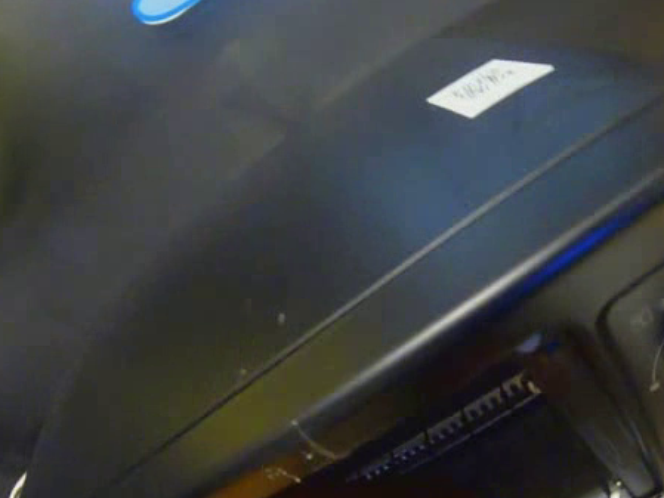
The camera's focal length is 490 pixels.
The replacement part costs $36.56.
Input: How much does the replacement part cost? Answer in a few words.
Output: $36.56
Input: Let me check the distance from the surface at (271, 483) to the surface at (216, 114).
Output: About 350mm.
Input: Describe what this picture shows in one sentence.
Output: A tilted, blurry close-up shows a dark, shiny object with a small white label, a long thin groove, and a dark recess with a row of slots below.
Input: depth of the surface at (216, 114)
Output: 370mm from the camera.
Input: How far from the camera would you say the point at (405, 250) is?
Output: It's roughly 92mm from the lens.
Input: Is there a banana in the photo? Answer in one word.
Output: No
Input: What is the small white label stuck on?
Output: The white label is on a dark, glossy surface.
